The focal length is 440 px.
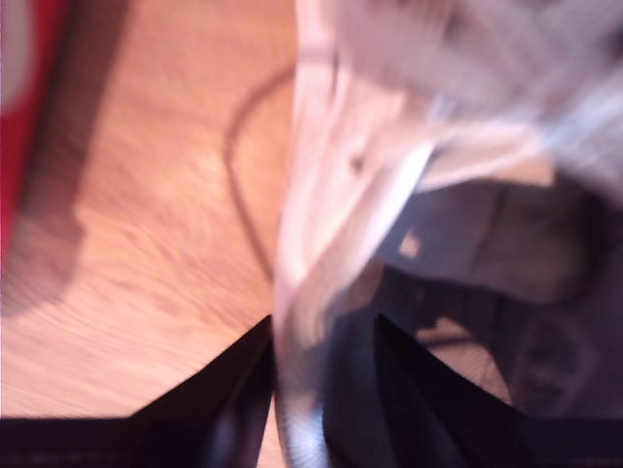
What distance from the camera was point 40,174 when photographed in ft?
0.605

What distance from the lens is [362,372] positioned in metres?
0.173

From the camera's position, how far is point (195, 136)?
17.1 cm

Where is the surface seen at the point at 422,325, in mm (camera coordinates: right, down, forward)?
(40, 35, 170)

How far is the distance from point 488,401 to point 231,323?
128 mm

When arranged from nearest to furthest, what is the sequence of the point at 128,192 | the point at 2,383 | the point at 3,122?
the point at 3,122 → the point at 128,192 → the point at 2,383

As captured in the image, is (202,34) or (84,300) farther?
(84,300)

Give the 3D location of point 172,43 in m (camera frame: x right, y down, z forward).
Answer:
(-0.053, -0.070, 0.163)

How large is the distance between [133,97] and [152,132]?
0.047 ft

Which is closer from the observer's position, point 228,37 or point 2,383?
point 228,37

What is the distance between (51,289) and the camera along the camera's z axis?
0.653 feet

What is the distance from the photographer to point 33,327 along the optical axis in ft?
0.677

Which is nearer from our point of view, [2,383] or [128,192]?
[128,192]

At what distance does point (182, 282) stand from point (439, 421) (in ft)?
0.444

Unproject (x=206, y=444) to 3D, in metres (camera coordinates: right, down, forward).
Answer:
(-0.019, 0.035, 0.075)

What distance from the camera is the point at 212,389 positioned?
0.088 metres

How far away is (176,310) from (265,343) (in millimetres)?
96

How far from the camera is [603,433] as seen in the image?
0.055m

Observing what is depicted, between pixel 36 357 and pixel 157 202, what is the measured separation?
0.339ft

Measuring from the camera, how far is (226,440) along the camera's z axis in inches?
3.35

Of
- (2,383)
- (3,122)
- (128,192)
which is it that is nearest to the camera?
(3,122)

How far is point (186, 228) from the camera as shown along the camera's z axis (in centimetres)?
18.2
